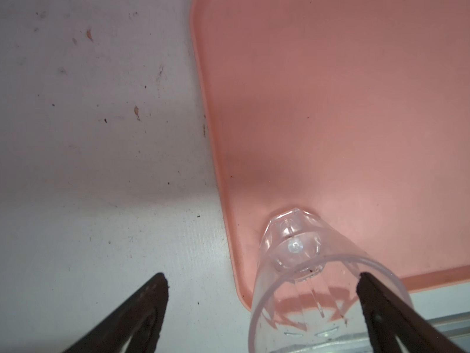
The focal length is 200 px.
To line the gripper up with the salmon-pink tray seen at (373, 106), it needs to move 0.096 metres to the right.
The approach-axis offset between the TCP and the salmon-pink tray seen at (373, 106) is 0.114 metres.
To point straight at the salmon-pink tray seen at (373, 106), the robot's hand shifts in its camera picture up.
